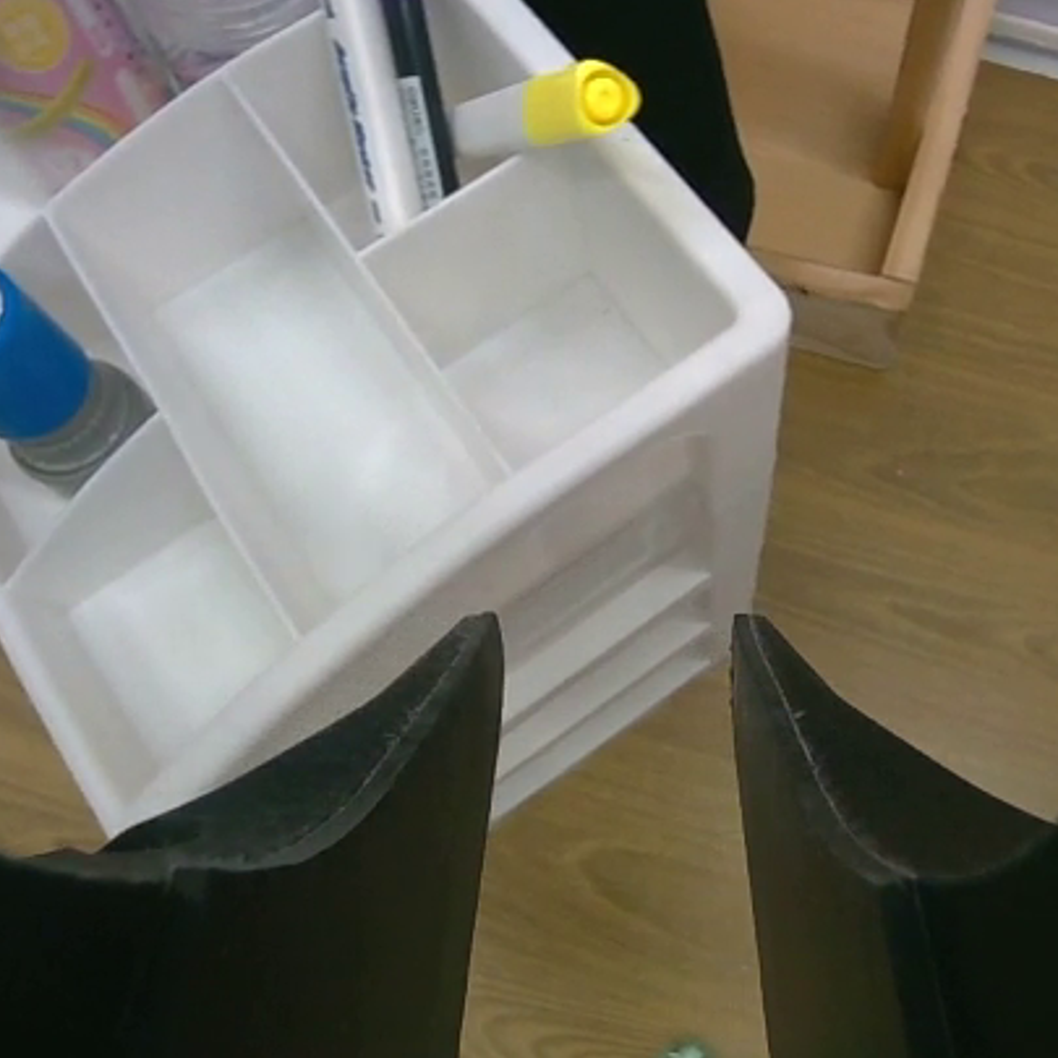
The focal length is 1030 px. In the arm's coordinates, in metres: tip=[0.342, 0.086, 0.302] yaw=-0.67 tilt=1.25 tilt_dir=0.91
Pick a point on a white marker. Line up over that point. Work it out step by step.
White marker: at (361, 53)
Going straight down, the gripper lands at: (676, 816)
Error right in the picture ≈ -0.060 m
Error up in the picture ≈ 0.144 m
Picture right, in the arm's axes = (cos(yaw), sin(yaw)) = (cos(-0.67), sin(-0.67)) = (0.784, -0.621)
Picture up, in the arm's axes = (-sin(yaw), cos(yaw)) = (0.621, 0.784)
Move = error right · picture right + error up · picture up = -0.060 · (0.784, -0.621) + 0.144 · (0.621, 0.784) = (0.042, 0.150) m
New position = tip + move = (0.342, 0.086) + (0.042, 0.150) = (0.384, 0.236) m
Length of the move = √(0.042² + 0.150²) = 0.156 m
Lined up already (within 0.02 m)? 0.156 ≥ 0.02, so no
